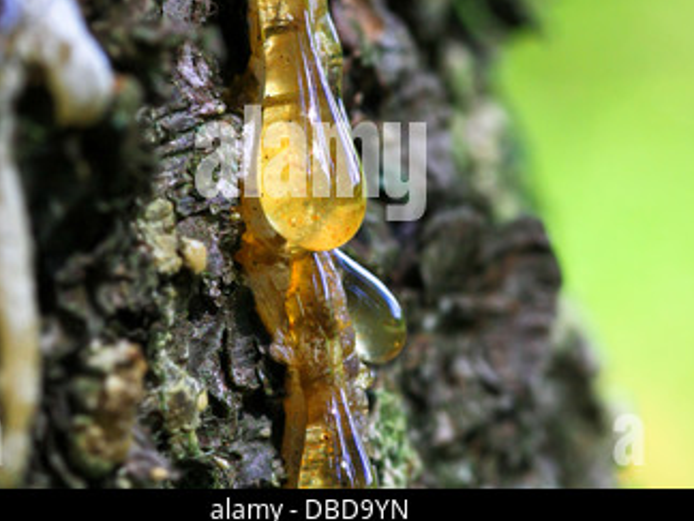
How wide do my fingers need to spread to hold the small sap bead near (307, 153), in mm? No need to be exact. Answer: Probably around 10 mm.
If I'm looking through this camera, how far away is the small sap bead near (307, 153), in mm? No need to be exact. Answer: Roughly 151 mm from the viewpoint.
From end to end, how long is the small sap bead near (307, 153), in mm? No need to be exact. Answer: That's around 24 mm.
